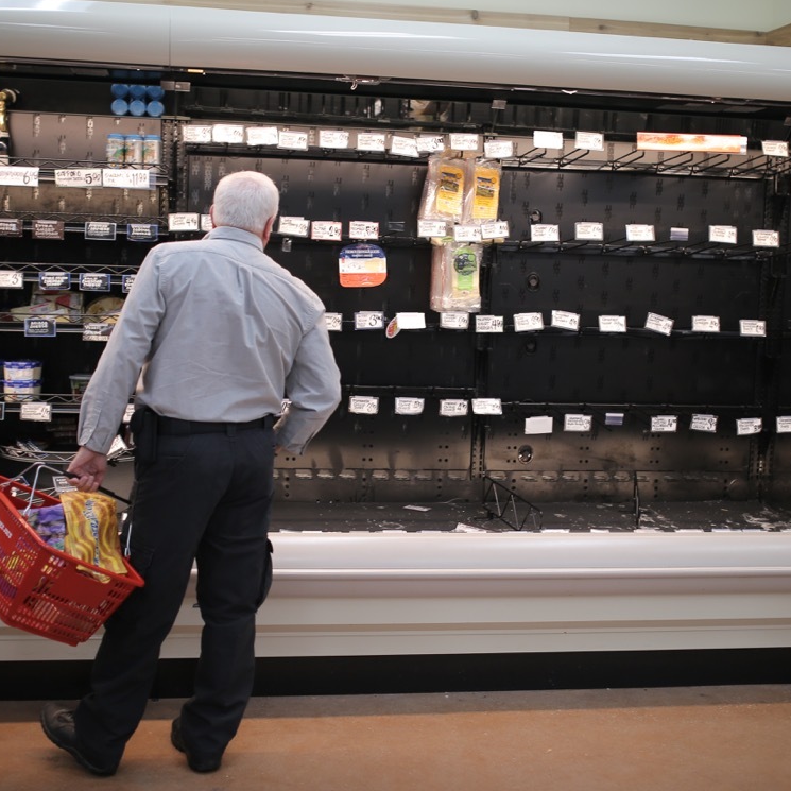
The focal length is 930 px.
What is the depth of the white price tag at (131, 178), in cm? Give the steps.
Opposite edges: (102, 177), (154, 179)
True size ≈ 21.0 cm
Size in the image = √((154 − 102)² + (179 − 177)²) = 52 px
Distance = focal length × true size / size in the image = 930 × 21.0 / 52 = 375.6 cm
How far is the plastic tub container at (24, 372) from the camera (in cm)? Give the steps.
Opposite edges: (2, 370), (41, 370)
True size ≈ 16.3 cm
Size in the image = 41 − 2 = 39 px
Distance = focal length × true size / size in the image = 930 × 16.3 / 39 = 388.7 cm
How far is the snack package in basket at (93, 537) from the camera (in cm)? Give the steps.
Opposite edges: (97, 491), (111, 573)
True size ≈ 24.1 cm
Size in the image = √((111 − 97)² + (573 − 491)²) = 83 px
Distance = focal length × true size / size in the image = 930 × 24.1 / 83 = 270.0 cm
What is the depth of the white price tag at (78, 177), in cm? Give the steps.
Opposite edges: (54, 177), (102, 177)
True size ≈ 19.1 cm
Size in the image = 102 − 54 = 48 px
Distance = focal length × true size / size in the image = 930 × 19.1 / 48 = 370.1 cm
